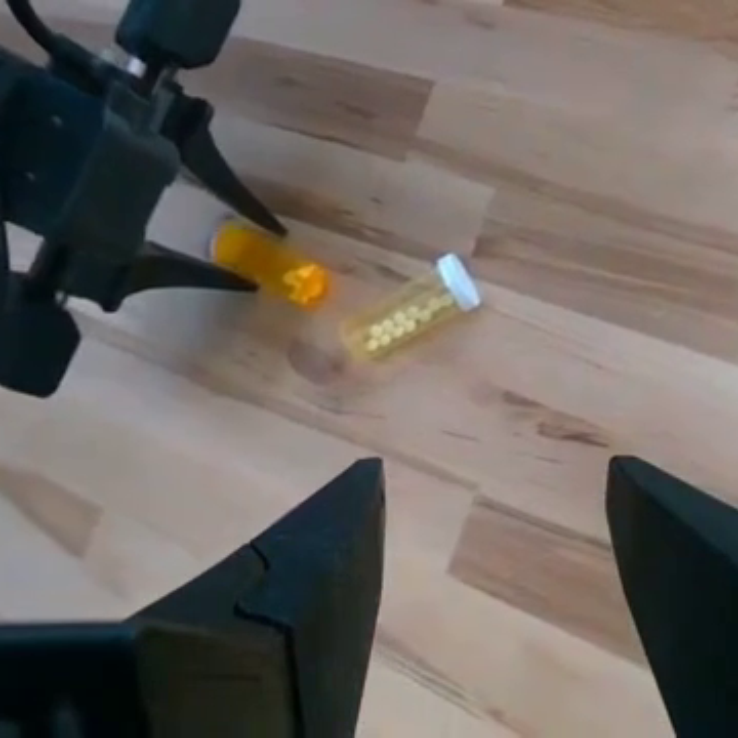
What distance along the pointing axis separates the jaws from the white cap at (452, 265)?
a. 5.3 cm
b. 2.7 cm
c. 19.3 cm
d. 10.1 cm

c

